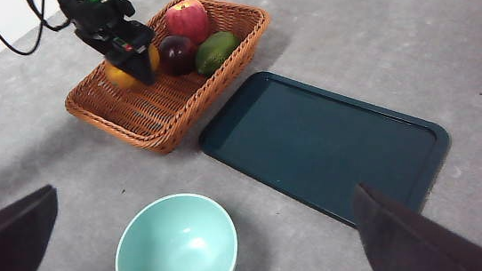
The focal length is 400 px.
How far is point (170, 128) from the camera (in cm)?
48.8
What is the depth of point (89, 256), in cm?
46.0
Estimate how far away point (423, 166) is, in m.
0.438
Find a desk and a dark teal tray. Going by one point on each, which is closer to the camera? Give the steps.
Desk: at (339, 4), depth ≈ 67.9 cm
Dark teal tray: at (322, 142), depth ≈ 49.1 cm
Comparison: 49.1 < 67.9
Answer: dark teal tray
